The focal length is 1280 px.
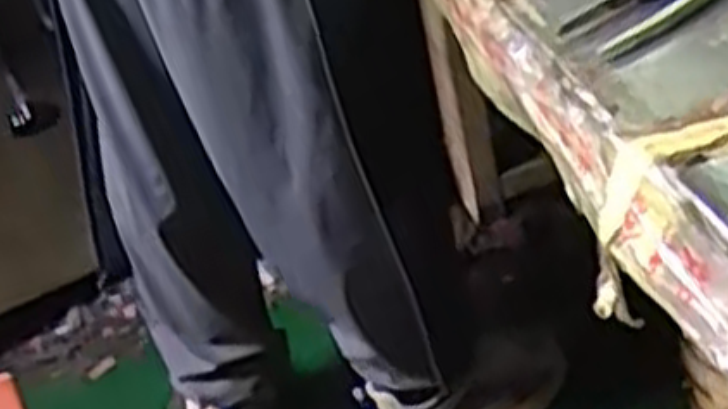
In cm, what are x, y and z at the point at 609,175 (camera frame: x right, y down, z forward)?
(12.9, -1.5, 66.8)

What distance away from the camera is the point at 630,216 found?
25.16 inches

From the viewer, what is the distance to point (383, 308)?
1343 mm

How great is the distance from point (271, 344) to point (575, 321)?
359 mm

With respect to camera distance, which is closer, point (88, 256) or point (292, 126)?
point (292, 126)

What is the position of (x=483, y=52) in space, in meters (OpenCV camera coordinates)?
(0.080, -0.101, 0.850)

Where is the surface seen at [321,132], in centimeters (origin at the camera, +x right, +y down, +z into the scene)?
(-3.8, -6.6, 117.9)

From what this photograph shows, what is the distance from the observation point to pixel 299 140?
3.953ft

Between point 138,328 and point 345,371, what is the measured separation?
0.521 metres

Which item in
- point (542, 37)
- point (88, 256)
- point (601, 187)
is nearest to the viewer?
point (601, 187)

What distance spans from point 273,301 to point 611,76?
127.4 cm

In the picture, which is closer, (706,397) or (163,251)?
(706,397)

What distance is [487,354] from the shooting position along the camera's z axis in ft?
4.922

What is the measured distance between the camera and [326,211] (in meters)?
1.232

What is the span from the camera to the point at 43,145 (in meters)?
1.710

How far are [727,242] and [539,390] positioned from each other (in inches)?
38.34

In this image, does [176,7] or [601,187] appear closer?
[601,187]

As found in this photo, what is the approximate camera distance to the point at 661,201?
0.616m

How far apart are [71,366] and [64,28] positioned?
0.789 m

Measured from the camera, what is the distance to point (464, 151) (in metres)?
1.809

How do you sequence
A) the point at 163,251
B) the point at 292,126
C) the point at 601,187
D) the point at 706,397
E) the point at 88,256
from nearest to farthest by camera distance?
the point at 601,187 → the point at 292,126 → the point at 706,397 → the point at 163,251 → the point at 88,256

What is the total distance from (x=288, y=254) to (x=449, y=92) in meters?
0.488

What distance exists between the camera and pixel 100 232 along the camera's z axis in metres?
1.515
